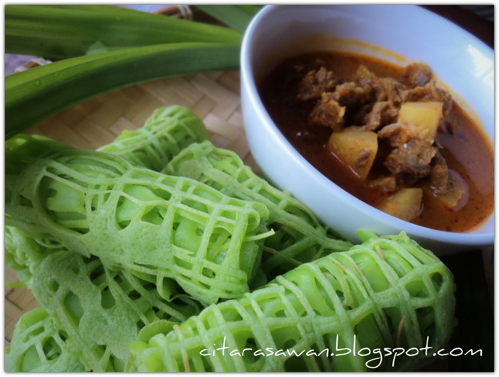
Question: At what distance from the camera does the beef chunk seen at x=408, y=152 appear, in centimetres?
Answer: 20.9

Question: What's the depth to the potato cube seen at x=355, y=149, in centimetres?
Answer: 21.4

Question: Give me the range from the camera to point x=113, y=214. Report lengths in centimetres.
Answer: 16.9

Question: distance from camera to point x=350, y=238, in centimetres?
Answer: 20.1

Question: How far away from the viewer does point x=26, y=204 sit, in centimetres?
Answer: 17.8

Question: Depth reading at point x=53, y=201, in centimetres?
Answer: 17.5

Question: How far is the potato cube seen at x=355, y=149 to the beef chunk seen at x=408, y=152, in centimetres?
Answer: 2.0

